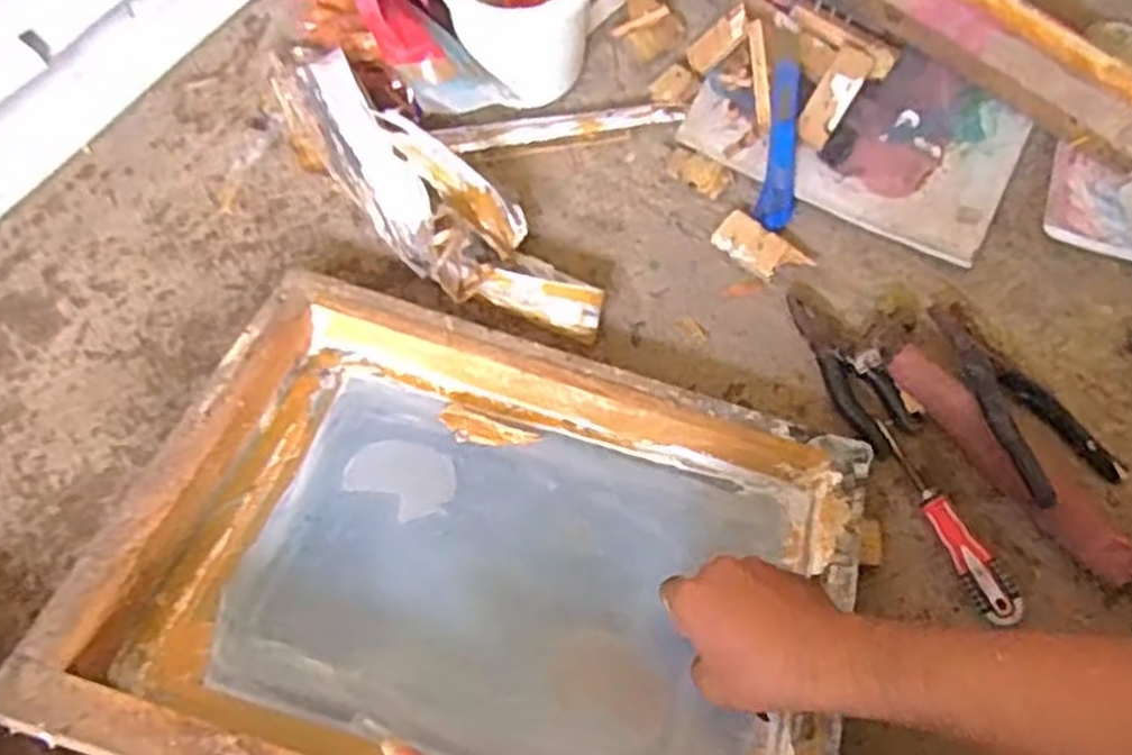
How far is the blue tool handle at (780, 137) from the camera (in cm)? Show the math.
Opposite edges: (794, 60), (771, 232)
Real size ≈ 14.6 cm
Size in the image = √((794 - 771)² + (232 - 60)²) = 174 px
Focal length ≈ 880 px
Depth = focal length · real size / size in the image = 880 · 14.6 / 174 = 73.8 cm
